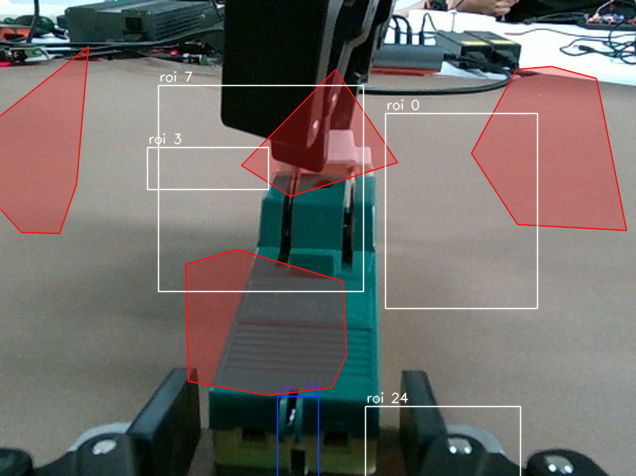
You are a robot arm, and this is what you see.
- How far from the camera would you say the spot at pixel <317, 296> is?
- 0.167 meters.
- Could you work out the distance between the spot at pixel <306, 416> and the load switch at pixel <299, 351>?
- 0.019 meters.
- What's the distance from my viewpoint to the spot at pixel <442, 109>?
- 0.470 meters.
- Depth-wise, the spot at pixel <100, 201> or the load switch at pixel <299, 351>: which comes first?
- The load switch at pixel <299, 351>.
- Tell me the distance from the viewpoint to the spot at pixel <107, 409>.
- 0.166 meters.
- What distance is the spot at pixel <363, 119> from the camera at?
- 0.441 meters.
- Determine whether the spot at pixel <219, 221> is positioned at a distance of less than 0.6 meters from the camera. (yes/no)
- Yes.
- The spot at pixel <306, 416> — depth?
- 0.134 meters.
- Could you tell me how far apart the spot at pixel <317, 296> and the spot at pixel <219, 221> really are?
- 0.123 meters.
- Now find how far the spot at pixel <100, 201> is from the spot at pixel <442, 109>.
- 0.306 meters.
